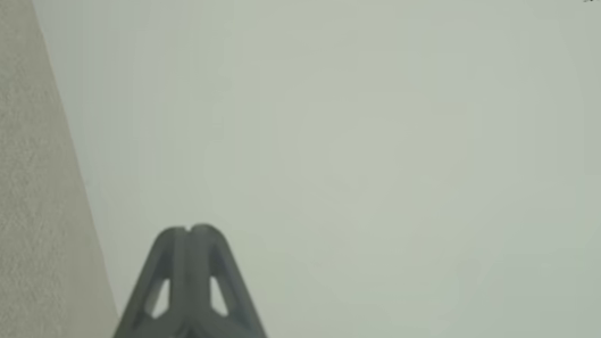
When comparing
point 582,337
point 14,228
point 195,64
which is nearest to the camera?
point 14,228

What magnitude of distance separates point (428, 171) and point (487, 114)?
0.091 metres

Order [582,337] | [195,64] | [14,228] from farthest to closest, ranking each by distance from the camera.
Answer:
[582,337] > [195,64] > [14,228]

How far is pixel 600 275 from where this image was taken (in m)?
0.823

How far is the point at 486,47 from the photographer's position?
24.96 inches

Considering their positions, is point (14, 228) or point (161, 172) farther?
point (161, 172)

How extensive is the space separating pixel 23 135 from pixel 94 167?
355 millimetres

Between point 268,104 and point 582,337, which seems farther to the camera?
point 582,337

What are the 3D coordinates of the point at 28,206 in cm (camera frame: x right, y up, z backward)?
(-15.8, -2.1, -30.5)

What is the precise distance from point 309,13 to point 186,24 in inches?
4.99

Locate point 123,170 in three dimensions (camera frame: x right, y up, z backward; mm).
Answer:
(-216, 1, -658)

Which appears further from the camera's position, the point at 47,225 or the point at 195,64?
the point at 195,64

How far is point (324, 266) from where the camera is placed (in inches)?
30.17

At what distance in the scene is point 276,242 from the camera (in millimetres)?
737

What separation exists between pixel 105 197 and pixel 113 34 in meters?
0.208

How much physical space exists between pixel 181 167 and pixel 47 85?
0.321m

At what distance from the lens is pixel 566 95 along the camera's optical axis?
675 mm

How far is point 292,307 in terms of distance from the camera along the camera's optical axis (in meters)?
0.802

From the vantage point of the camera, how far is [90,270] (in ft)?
1.285

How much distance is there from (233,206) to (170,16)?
247 mm

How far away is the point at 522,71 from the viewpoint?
65.3cm

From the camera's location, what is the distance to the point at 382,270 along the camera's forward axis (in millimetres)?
781

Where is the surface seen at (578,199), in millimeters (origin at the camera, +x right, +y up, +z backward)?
(342, -39, -752)
